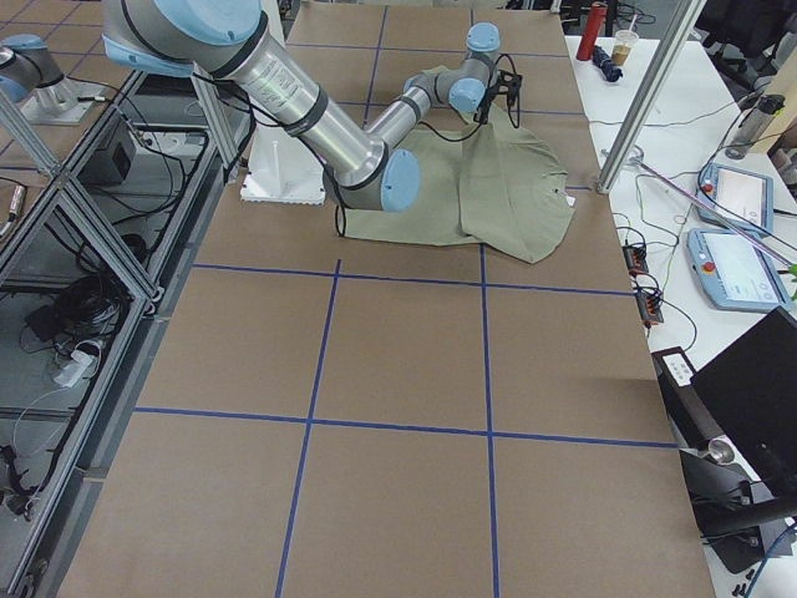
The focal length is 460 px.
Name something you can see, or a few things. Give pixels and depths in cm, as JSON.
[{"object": "red cylindrical bottle", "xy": [593, 28], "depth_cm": 195.8}, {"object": "aluminium frame post", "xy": [683, 21], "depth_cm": 102.3}, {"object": "iced coffee cup", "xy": [622, 45], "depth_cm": 203.1}, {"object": "folded dark blue umbrella", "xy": [602, 59], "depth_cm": 203.1}, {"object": "long reacher grabber tool", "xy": [636, 158], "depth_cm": 168.1}, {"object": "black laptop", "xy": [741, 403], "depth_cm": 89.6}]
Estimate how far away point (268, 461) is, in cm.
97.2
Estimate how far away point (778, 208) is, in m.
1.54
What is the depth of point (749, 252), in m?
1.39
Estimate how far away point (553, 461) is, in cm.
97.3
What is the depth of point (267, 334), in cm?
114.8
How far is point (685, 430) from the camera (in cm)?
109.3
